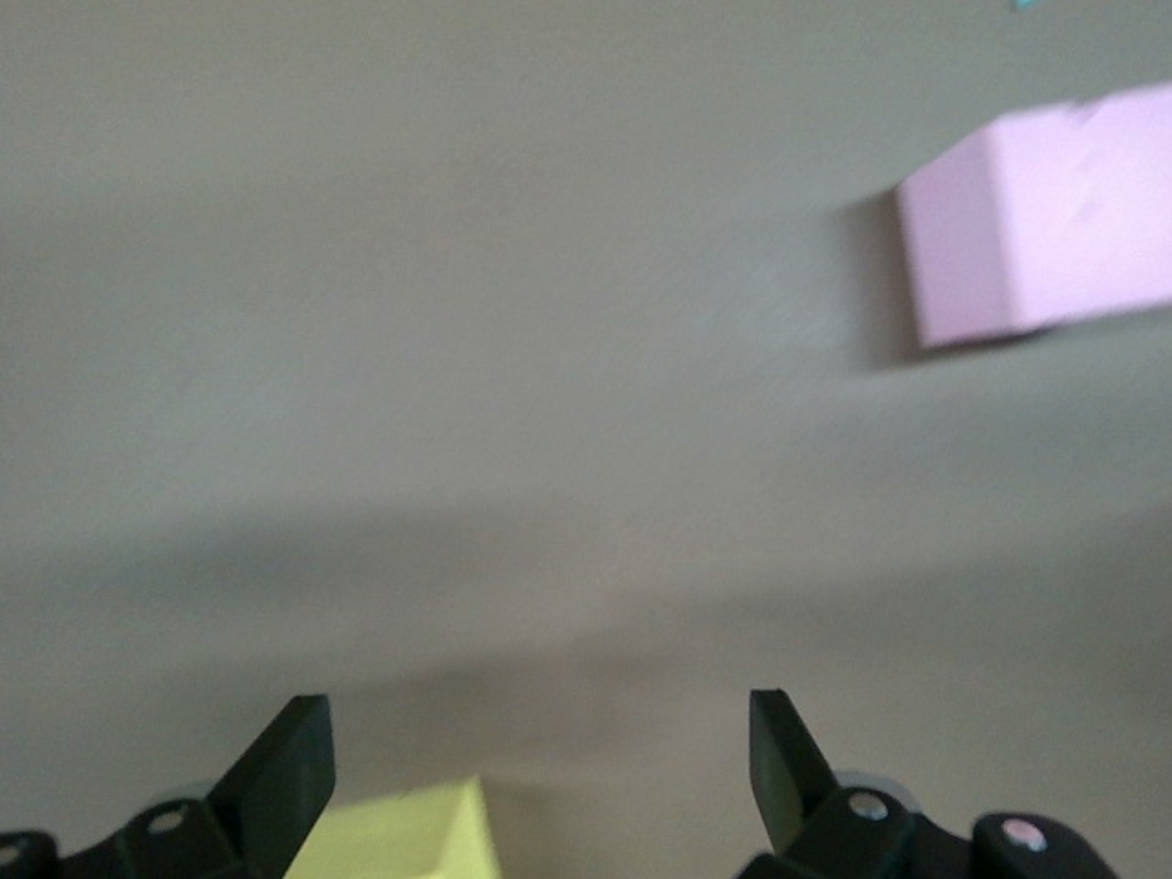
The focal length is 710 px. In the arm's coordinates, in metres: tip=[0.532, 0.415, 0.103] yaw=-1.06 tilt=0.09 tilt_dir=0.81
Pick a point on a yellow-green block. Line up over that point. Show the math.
Yellow-green block: pixel (425, 834)
Spot straight below the gripper: (567, 592)
Offset right in the picture ≈ -0.046 m
Offset up in the picture ≈ -0.073 m
Picture right, in the arm's axes = (cos(yaw), sin(yaw)) = (cos(-1.06), sin(-1.06)) = (0.489, -0.872)
Picture up, in the arm's axes = (-sin(yaw), cos(yaw)) = (0.872, 0.489)
Move = offset right × picture right + offset up × picture up = -0.046 × (0.489, -0.872) + (-0.073) × (0.872, 0.489) = (-0.086, 0.004) m
New position = tip + move = (0.532, 0.415) + (-0.086, 0.004) = (0.446, 0.419) m
Length of the move = √((-0.086)² + 0.004²) = 0.086 m
Lined up before the move (within 0.02 m)? 0.086 ≥ 0.02, so no
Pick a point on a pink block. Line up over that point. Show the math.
Pink block: pixel (1039, 224)
Spot straight below the gripper: (567, 592)
Offset right in the picture ≈ 0.144 m
Offset up in the picture ≈ 0.122 m
Picture right, in the arm's axes = (cos(yaw), sin(yaw)) = (cos(-1.06), sin(-1.06)) = (0.489, -0.872)
Picture up, in the arm's axes = (-sin(yaw), cos(yaw)) = (0.872, 0.489)
Move = offset right × picture right + offset up × picture up = 0.144 × (0.489, -0.872) + 0.122 × (0.872, 0.489) = (0.177, -0.066) m
New position = tip + move = (0.532, 0.415) + (0.177, -0.066) = (0.709, 0.349) m
Length of the move = √(0.177² + (-0.066)²) = 0.189 m
Lined up before the move (within 0.02 m)? 0.189 ≥ 0.02, so no
